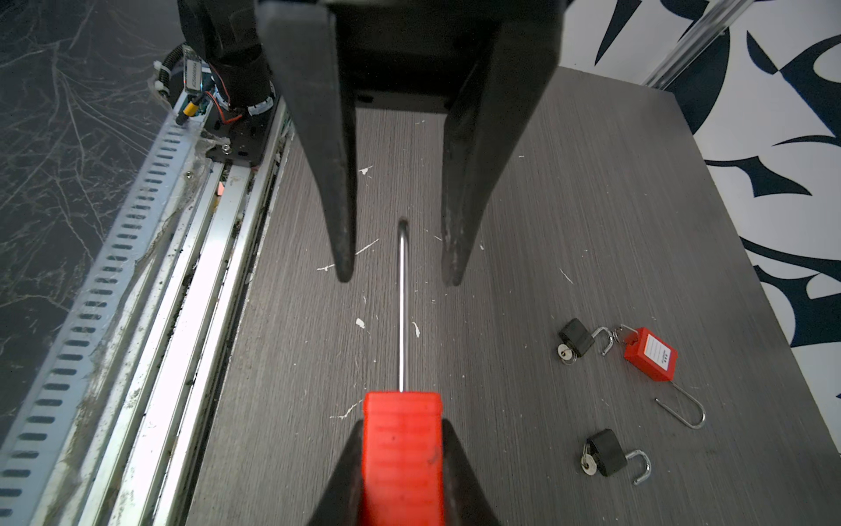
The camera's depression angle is 61 deg.
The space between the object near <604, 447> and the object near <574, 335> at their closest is 6.9 cm.
